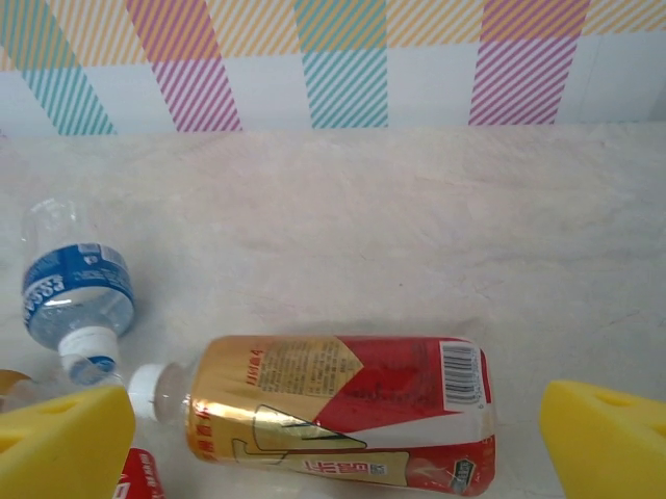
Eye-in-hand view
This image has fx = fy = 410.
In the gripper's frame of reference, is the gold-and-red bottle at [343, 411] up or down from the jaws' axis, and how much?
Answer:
0.067 metres down
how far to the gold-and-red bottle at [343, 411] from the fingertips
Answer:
0.090 metres
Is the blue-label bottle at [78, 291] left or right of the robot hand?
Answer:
Left
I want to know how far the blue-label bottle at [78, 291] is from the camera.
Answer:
0.258 metres
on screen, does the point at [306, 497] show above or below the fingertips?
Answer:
Below
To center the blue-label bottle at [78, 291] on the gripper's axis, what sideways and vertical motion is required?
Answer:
0.161 metres left / 0.065 metres down
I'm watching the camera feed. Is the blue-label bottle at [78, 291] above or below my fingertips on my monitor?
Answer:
Above
